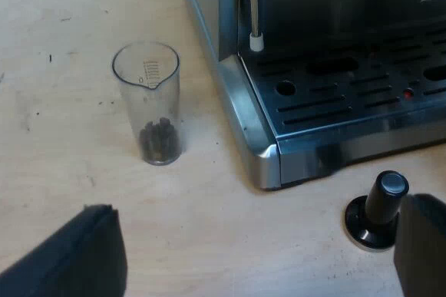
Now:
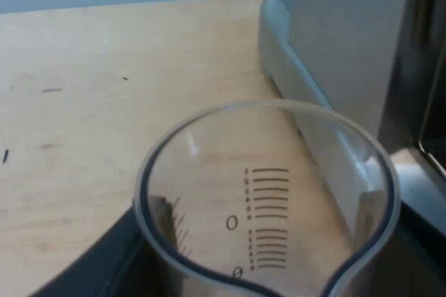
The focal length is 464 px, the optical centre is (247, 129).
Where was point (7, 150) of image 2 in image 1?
[50, 55]
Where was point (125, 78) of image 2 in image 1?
[106, 11]
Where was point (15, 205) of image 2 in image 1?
[61, 82]
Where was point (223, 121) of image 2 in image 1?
[145, 50]
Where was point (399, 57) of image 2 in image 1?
[220, 19]
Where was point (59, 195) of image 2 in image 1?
[81, 77]
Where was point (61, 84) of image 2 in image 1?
[69, 15]
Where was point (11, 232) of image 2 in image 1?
[62, 94]
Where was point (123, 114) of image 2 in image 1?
[107, 34]
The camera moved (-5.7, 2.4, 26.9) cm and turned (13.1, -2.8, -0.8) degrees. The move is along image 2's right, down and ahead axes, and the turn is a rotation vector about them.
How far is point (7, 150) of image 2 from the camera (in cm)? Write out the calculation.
Match in image 1: (50, 55)
Lens distortion: small
Without the rotation = (50, 55) rotated by (-13.1, 2.8, 0.8) degrees = (78, 160)
Parallax in x = 78 − 7 = 71 px
Pixels from centre = 78 − 247 = -169 px
Depth = (focal length × move right − pixels from centre × move ahead) / parallax = (464 × (-5.7) − (-169) × 26.9) / 71 = (-2644.8 − (-4546.1)) / 71 = 1901.3 / 71 = 26.8 cm
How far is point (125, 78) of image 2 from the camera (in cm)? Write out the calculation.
Match in image 1: (106, 11)
Lens distortion: small
Without the rotation = (106, 11) rotated by (-13.1, 2.8, 0.8) degrees = (135, 119)
Parallax in y = 119 − 78 = 41 px
Pixels from centre = 119 − 129 = -10 px
Depth = (focal length × move down − pixels from centre × move ahead) / parallax = (464 × 2.4 − (-10) × 26.9) / 41 = (1113.6 − (-269)) / 41 = 1382.6 / 41 = 33.7 cm
